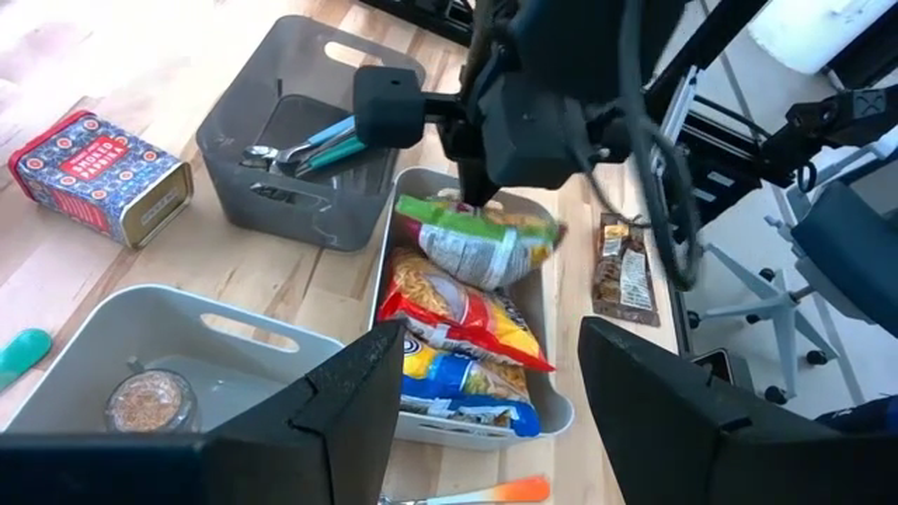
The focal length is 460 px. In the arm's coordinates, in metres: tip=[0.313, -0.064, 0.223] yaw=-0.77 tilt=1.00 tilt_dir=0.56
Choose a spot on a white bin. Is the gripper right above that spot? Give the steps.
White bin: pixel (560, 411)
Going straight down, the gripper lands at: (342, 485)
Gap right in the picture ≈ 0.127 m
Gap up in the picture ≈ 0.043 m
Picture right, in the arm's axes = (cos(yaw), sin(yaw)) = (cos(-0.77), sin(-0.77)) = (0.718, -0.696)
Picture up, in the arm's axes = (-sin(yaw), cos(yaw)) = (0.696, 0.718)
Move = gap right × picture right + gap up × picture up = 0.127 × (0.718, -0.696) + 0.043 × (0.696, 0.718) = (0.121, -0.058) m
New position = tip + move = (0.313, -0.064) + (0.121, -0.058) = (0.434, -0.122) m
Length of the move = √(0.121² + (-0.058)²) = 0.134 m
Lined up (within 0.02 m)? 0.134 ≥ 0.02, so no
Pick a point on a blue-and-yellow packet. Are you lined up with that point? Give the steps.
Blue-and-yellow packet: pixel (456, 386)
Going straight down, the gripper lands at: (342, 485)
Gap right in the picture ≈ 0.044 m
Gap up in the picture ≈ 0.040 m
Picture right, in the arm's axes = (cos(yaw), sin(yaw)) = (cos(-0.77), sin(-0.77)) = (0.718, -0.696)
Picture up, in the arm's axes = (-sin(yaw), cos(yaw)) = (0.696, 0.718)
Move = gap right × picture right + gap up × picture up = 0.044 × (0.718, -0.696) + 0.040 × (0.696, 0.718) = (0.059, -0.002) m
New position = tip + move = (0.313, -0.064) + (0.059, -0.002) = (0.372, -0.066) m
Length of the move = √(0.059² + (-0.002)²) = 0.059 m
Lined up (within 0.02 m)? 0.059 ≥ 0.02, so no
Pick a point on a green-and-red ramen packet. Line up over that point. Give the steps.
Green-and-red ramen packet: pixel (480, 244)
Going straight down, the gripper lands at: (342, 485)
Gap right in the picture ≈ 0.057 m
Gap up in the picture ≈ 0.134 m
Picture right, in the arm's axes = (cos(yaw), sin(yaw)) = (cos(-0.77), sin(-0.77)) = (0.718, -0.696)
Picture up, in the arm's axes = (-sin(yaw), cos(yaw)) = (0.696, 0.718)
Move = gap right × picture right + gap up × picture up = 0.057 × (0.718, -0.696) + 0.134 × (0.696, 0.718) = (0.134, 0.057) m
New position = tip + move = (0.313, -0.064) + (0.134, 0.057) = (0.447, -0.007) m
Length of the move = √(0.134² + 0.057²) = 0.146 m
Lined up before moving (within 0.02 m)? 0.146 ≥ 0.02, so no
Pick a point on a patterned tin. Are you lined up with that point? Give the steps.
Patterned tin: pixel (98, 162)
Going straight down, the gripper lands at: (342, 485)
Gap right in the picture ≈ -0.199 m
Gap up in the picture ≈ 0.183 m
Picture right, in the arm's axes = (cos(yaw), sin(yaw)) = (cos(-0.77), sin(-0.77)) = (0.718, -0.696)
Picture up, in the arm's axes = (-sin(yaw), cos(yaw)) = (0.696, 0.718)
Move = gap right × picture right + gap up × picture up = -0.199 × (0.718, -0.696) + 0.183 × (0.696, 0.718) = (-0.016, 0.270) m
New position = tip + move = (0.313, -0.064) + (-0.016, 0.270) = (0.297, 0.206) m
Length of the move = √((-0.016)² + 0.270²) = 0.270 m
Lined up (within 0.02 m)? 0.270 ≥ 0.02, so no
